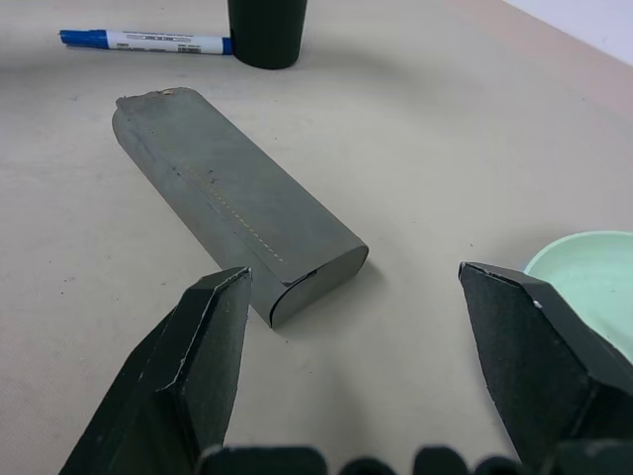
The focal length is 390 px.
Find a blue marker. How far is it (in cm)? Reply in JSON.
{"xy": [89, 39], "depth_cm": 27.2}
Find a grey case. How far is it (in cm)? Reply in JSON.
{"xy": [253, 218], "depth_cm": 15.9}
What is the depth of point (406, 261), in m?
0.199
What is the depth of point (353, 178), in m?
0.233
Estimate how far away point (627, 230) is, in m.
0.250
